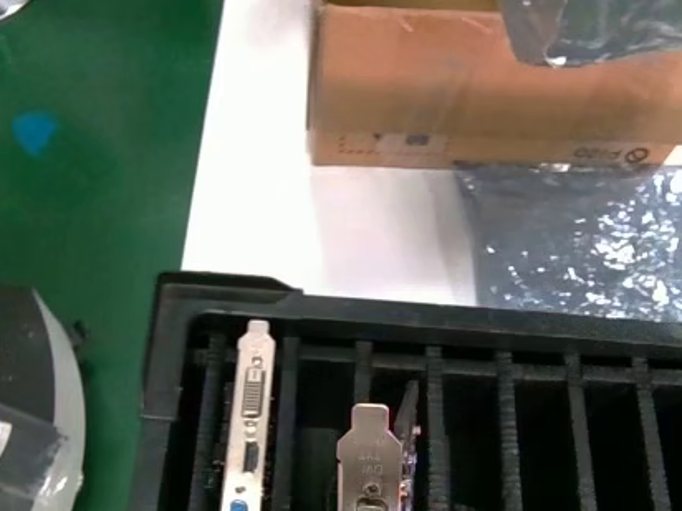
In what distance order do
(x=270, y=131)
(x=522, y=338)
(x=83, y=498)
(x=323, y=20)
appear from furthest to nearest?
(x=83, y=498) > (x=270, y=131) > (x=323, y=20) > (x=522, y=338)

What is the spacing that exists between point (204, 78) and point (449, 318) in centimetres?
130.4

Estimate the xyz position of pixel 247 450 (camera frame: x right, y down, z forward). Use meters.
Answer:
(-0.044, 0.093, 0.301)

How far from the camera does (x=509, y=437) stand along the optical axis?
341 mm

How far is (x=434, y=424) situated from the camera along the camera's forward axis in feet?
1.121

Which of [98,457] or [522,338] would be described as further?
[98,457]

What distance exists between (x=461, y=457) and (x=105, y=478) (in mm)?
863

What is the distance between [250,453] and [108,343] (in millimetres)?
961

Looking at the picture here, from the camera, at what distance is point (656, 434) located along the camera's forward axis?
350 millimetres

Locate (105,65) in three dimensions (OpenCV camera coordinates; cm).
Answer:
(-53.8, -43.1, 150.9)

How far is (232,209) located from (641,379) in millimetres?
334

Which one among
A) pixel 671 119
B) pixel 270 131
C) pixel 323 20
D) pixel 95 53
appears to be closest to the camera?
pixel 323 20

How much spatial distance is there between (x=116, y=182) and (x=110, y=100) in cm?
22.6

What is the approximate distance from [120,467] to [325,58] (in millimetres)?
863

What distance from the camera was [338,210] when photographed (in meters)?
0.552

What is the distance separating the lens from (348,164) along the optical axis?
0.569 metres

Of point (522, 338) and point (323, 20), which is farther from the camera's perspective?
point (323, 20)

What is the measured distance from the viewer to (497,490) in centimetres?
33.9

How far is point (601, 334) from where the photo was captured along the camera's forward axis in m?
0.353

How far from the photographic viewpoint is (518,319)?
0.348 m

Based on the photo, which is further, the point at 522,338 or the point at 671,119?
the point at 671,119

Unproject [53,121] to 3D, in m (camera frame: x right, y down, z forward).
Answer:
(-0.621, -0.288, 1.419)

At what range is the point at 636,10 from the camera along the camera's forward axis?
1.096ft
